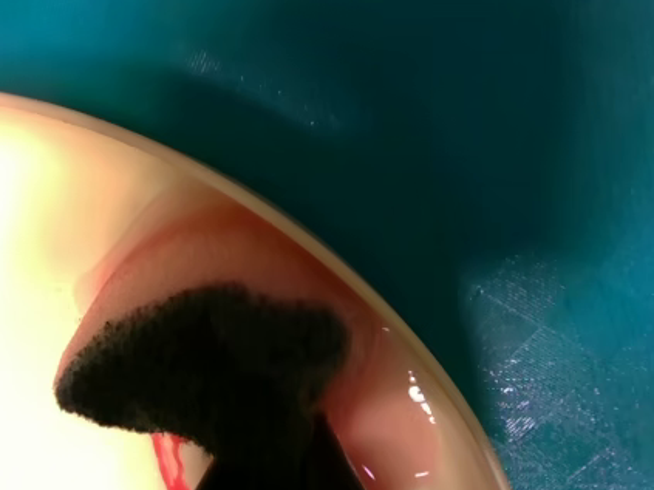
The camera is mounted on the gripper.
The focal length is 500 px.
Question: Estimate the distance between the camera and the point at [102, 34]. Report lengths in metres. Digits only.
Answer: 0.083

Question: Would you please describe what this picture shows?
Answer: A dark, rough-textured object is seen close up over a pale, round-rimmed dish with a red mark on it, against a scuffed blue-green surface.

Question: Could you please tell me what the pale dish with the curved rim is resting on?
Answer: The dish is on a scuffed blue-green surface.

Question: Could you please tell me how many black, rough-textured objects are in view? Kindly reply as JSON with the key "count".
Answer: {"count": 1}

